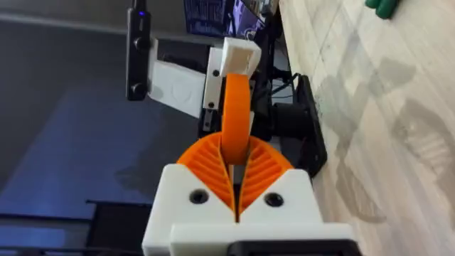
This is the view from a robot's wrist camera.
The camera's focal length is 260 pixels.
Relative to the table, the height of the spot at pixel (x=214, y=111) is 18.3 centimetres.
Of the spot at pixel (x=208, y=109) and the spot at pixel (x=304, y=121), the spot at pixel (x=208, y=109) is higher.
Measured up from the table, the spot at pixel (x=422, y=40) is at 0.0 centimetres.
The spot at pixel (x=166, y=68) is 25.6 centimetres above the table.
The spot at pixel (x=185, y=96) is 22.5 centimetres above the table.
